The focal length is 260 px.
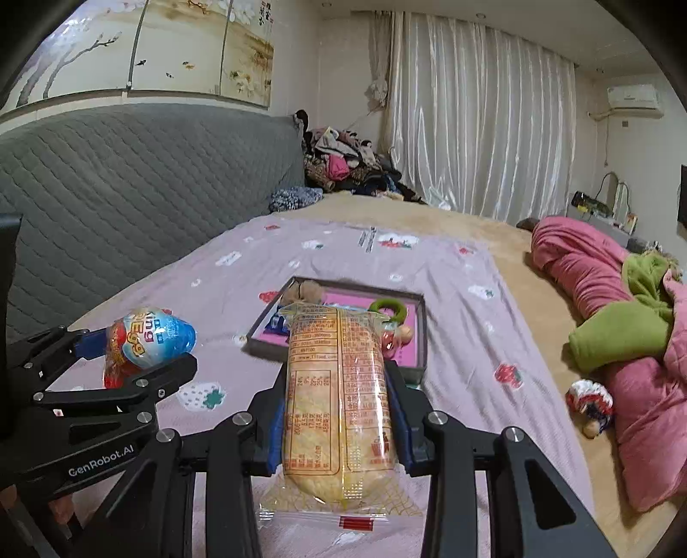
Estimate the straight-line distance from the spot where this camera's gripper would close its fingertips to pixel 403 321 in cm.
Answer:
41.1

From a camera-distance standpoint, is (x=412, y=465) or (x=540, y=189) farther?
(x=540, y=189)

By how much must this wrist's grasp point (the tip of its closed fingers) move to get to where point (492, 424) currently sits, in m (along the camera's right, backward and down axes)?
(0.218, -0.177, 0.144)

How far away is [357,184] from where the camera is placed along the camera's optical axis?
188.0 cm

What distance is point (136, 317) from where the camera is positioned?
132mm

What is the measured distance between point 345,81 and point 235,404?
120.64 inches

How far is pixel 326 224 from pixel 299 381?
100.8 cm

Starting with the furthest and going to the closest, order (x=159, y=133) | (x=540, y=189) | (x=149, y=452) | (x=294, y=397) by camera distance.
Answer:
1. (x=540, y=189)
2. (x=159, y=133)
3. (x=294, y=397)
4. (x=149, y=452)

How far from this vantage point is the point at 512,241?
112.6 cm

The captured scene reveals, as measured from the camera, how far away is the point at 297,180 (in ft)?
5.522

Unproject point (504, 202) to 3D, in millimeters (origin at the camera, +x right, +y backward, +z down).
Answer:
(1754, -2300, -1046)

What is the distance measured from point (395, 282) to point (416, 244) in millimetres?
323

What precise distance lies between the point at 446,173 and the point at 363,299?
2307 millimetres

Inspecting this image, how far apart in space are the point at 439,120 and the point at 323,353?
2.779 meters

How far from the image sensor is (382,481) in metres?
0.068

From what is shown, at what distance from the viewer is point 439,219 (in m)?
1.316

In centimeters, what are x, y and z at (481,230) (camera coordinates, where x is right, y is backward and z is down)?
(73.0, -120.8, -36.3)

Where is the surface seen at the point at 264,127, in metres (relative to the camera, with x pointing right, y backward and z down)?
(-0.449, -1.260, -1.011)

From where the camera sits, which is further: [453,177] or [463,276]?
[453,177]

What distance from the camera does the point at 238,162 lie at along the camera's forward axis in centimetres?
106.7

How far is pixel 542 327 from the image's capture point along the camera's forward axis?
523 mm

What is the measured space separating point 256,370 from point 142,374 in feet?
1.028

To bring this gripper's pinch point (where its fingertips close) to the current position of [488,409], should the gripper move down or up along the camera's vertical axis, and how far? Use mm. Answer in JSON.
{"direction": "down", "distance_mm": 129}

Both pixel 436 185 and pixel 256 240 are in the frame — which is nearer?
pixel 256 240

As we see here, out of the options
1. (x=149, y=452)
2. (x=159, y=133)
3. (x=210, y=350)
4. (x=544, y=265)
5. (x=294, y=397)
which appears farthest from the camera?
(x=544, y=265)

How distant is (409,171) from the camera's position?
2.325 meters

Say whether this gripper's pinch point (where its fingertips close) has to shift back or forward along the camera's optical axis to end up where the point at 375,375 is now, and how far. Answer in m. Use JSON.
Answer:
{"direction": "back", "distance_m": 0.032}
